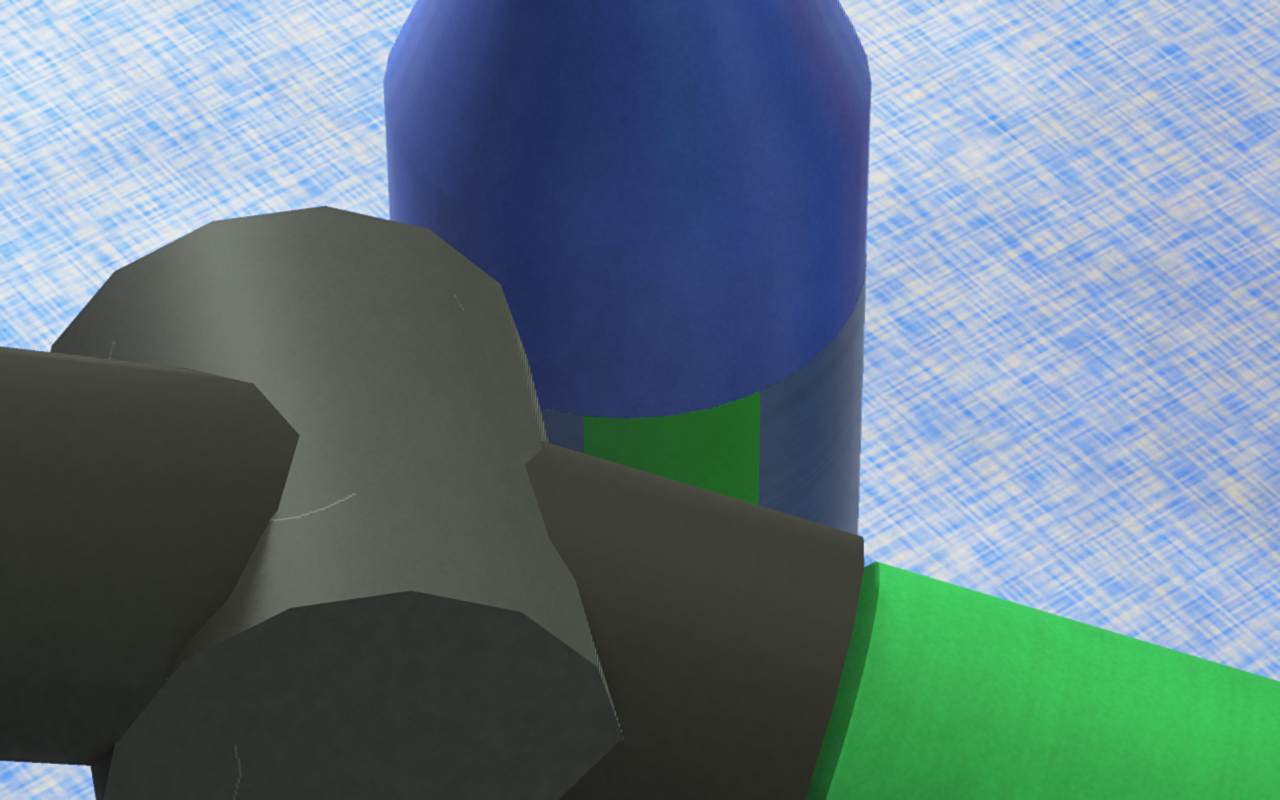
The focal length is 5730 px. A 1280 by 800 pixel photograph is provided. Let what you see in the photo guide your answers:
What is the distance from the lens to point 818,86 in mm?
873

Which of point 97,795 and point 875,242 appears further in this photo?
point 875,242

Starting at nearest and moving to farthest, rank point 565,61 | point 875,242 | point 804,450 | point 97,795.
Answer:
point 97,795
point 565,61
point 804,450
point 875,242

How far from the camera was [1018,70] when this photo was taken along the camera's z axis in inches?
46.51

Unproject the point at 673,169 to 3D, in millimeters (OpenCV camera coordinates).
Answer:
(5, -35, 861)

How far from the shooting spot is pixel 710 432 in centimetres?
89.4

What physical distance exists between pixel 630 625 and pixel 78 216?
0.403m

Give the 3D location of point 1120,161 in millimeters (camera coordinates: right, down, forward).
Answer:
(97, -48, 1161)

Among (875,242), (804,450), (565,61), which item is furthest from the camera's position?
(875,242)

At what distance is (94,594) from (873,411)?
0.394m

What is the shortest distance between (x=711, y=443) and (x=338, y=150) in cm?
28.4

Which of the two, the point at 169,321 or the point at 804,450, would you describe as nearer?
the point at 169,321

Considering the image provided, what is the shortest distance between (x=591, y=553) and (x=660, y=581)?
0.033 feet

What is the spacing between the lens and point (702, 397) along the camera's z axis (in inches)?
34.99

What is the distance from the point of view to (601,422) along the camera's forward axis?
0.890m

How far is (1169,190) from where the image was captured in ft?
3.787

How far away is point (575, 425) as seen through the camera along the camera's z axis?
891 mm

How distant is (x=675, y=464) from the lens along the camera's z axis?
2.943 feet

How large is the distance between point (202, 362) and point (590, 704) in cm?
7.1

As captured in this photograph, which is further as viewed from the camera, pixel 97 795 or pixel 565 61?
pixel 565 61

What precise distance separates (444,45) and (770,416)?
8.1 centimetres

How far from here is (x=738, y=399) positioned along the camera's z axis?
2.927 feet

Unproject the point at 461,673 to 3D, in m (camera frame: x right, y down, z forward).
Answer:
(-0.023, 0.036, 0.754)
